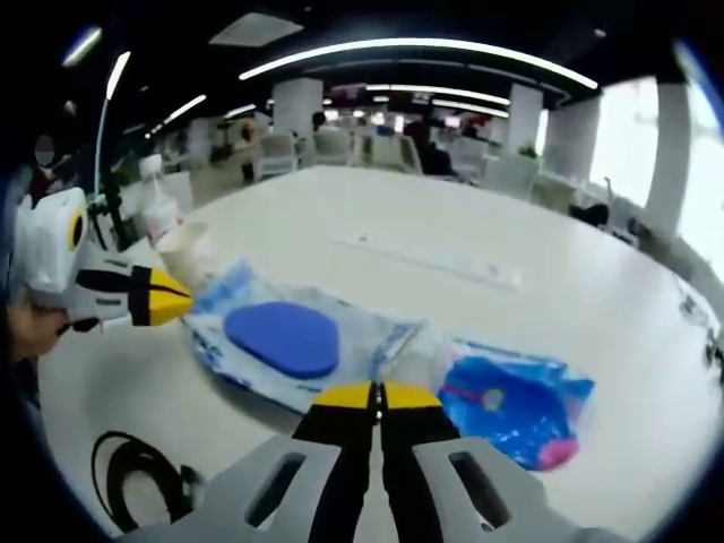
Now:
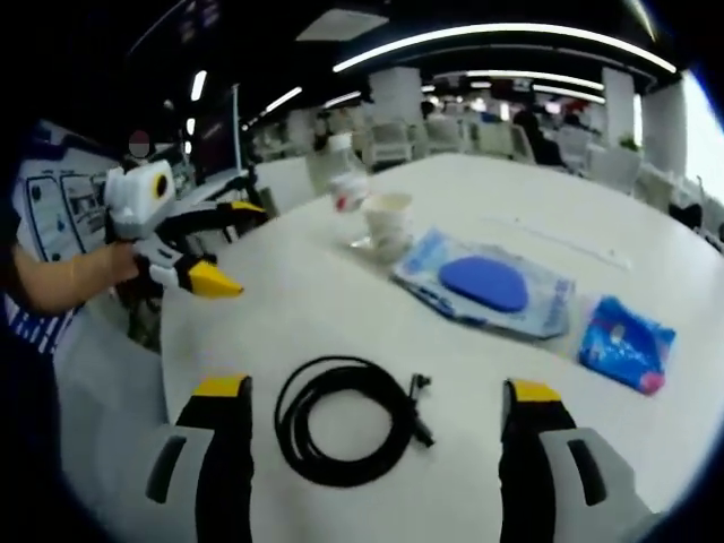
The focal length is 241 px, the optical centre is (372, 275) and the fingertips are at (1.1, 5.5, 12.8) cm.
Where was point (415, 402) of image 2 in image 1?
[191, 499]
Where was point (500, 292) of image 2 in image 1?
[299, 350]
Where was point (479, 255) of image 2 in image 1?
[287, 300]
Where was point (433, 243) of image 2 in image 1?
[238, 282]
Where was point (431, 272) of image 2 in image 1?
[218, 316]
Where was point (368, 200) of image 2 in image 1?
[170, 233]
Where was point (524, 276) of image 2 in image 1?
[340, 326]
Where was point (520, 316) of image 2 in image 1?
[322, 386]
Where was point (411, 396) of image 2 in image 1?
[182, 489]
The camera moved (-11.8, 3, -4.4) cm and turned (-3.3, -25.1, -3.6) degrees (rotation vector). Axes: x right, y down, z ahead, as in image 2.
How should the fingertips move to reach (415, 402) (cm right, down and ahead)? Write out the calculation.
Match in image 1: (191, 499)
Lens distortion: too large to triangulate
Depth by eye: about 15.9 cm
Right of the camera: about 3.2 cm
Down from the camera: about 9.4 cm
Offset = (right, down, depth) - fingertips = (3.2, 9.4, 15.9) - (1.1, 5.5, 12.8) = (2.1, 3.9, 3.1) cm
Between the fingers? no
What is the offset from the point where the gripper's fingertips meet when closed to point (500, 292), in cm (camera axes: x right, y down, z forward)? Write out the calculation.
Match in image 1: (299, 350)
Lens distortion: too large to triangulate
Depth by eye: about 23.2 cm
Right of the camera: about 13.7 cm
Down from the camera: about 1.8 cm
Offset = (right, down, depth) - fingertips = (13.7, 1.8, 23.2) - (1.1, 5.5, 12.8) = (12.6, -3.7, 10.4) cm
Between the fingers? no
